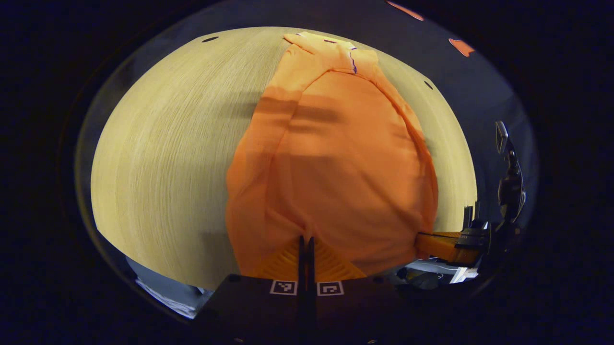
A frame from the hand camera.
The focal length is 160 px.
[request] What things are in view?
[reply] An orange garment, a light wooden table, a gripper with two black-and-white square tags, and another gripper on the right.
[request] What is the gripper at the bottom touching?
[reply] Apparently the orange cloth
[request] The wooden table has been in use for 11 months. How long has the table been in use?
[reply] The table has been in use for 11 months.
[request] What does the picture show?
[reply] A wide-angle gripper camera view shows an orange garment spread on a light wooden table, with another gripper at its right edge.
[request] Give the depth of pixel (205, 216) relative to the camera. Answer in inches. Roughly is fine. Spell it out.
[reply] five inches
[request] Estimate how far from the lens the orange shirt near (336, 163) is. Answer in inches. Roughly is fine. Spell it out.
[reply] seven inches
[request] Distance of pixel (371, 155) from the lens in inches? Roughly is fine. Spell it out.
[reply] seven inches
